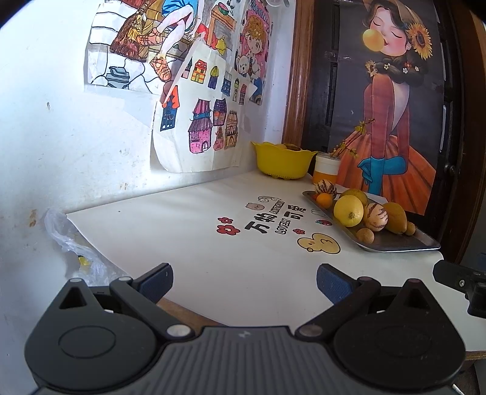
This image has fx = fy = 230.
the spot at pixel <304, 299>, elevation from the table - 0.000 metres
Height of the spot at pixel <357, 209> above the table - 0.039 metres
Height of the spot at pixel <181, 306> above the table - 0.000 metres
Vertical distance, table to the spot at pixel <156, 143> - 0.096 metres
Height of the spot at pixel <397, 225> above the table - 0.025 metres
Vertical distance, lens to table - 0.124 metres
